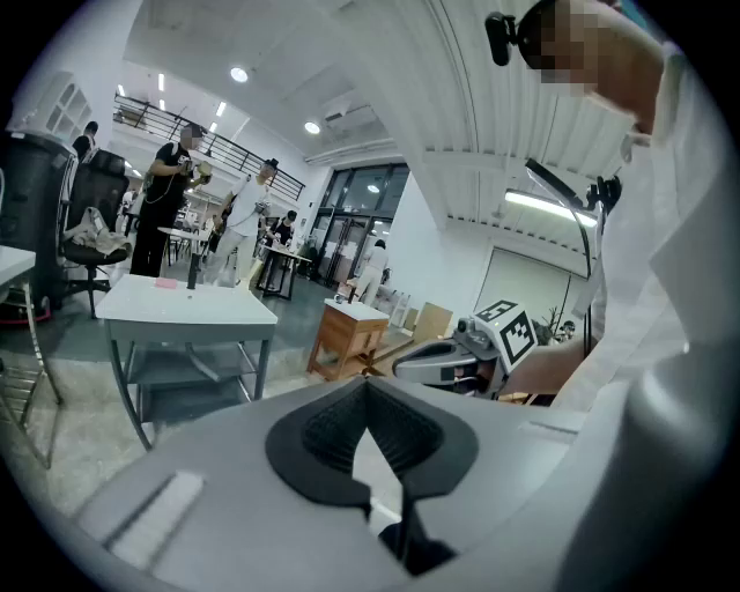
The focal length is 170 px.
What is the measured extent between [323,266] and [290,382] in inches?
193.00

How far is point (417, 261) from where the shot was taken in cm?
381.7

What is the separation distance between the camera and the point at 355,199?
547.7 cm

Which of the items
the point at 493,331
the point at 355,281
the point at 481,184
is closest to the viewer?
the point at 493,331

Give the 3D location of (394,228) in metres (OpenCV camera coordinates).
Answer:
(0.706, -1.629, 4.126)

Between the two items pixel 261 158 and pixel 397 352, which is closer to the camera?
pixel 397 352

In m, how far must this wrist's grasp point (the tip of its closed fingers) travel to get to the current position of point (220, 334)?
0.733

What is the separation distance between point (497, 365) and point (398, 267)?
3951 millimetres

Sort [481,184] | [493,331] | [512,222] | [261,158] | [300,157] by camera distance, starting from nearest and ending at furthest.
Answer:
[493,331] < [481,184] < [512,222] < [261,158] < [300,157]

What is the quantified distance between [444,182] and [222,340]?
318.1 centimetres

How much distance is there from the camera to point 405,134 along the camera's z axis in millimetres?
1455

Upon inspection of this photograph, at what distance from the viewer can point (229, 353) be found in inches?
33.23

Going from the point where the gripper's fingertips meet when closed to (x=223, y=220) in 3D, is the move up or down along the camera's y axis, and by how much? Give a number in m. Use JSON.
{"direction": "up", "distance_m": 0.868}

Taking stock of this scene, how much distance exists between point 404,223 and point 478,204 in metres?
1.834

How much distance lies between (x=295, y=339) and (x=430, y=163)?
8.483ft

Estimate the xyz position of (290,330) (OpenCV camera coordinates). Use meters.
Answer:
(-0.831, 0.398, 1.812)

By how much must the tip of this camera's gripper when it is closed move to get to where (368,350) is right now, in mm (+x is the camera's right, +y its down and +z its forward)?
(13, 564, 1723)

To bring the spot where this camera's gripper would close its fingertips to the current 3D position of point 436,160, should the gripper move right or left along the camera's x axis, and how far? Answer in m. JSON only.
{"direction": "right", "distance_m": 0.859}

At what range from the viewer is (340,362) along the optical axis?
5.073ft

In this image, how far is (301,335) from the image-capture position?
1779 millimetres

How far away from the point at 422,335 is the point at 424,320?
12.80 inches

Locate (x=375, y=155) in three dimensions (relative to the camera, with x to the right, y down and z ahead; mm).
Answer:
(287, -4464, 4738)

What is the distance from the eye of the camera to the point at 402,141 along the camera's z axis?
5.114 feet

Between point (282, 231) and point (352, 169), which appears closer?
point (282, 231)

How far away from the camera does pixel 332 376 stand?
5.219 feet

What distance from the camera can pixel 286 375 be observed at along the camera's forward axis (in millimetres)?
1466

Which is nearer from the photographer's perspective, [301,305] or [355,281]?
[301,305]
